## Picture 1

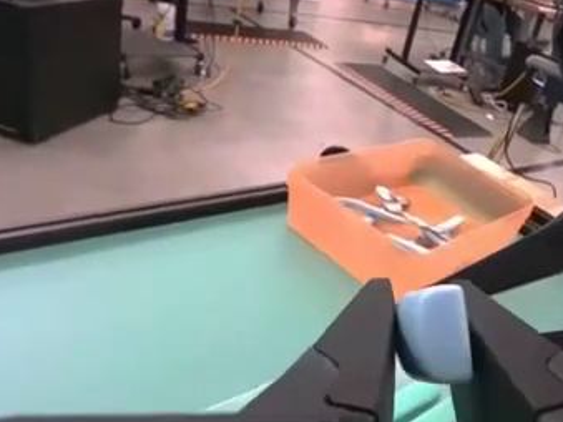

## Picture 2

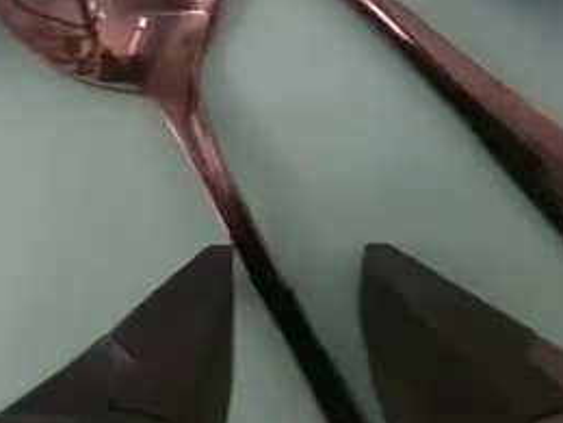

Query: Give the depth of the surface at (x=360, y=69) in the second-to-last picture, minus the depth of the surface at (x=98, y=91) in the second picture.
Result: 435 cm
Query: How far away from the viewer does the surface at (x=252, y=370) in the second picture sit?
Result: approx. 11 cm
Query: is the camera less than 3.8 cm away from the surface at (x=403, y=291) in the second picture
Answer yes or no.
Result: no
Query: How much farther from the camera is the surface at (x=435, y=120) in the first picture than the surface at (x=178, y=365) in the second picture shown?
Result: 366 cm
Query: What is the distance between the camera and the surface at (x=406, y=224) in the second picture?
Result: approx. 10 cm
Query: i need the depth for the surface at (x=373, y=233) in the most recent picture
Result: approx. 10 cm
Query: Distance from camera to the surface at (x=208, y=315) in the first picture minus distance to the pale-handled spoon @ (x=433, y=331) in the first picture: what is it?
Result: approx. 38 cm
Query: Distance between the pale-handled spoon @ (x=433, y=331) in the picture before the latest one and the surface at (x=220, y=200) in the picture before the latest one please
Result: approx. 52 cm
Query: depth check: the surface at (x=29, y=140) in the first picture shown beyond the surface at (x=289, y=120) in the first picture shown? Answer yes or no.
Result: no
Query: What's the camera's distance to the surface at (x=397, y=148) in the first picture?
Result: approx. 70 cm
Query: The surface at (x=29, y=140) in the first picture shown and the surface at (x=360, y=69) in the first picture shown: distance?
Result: approx. 281 cm
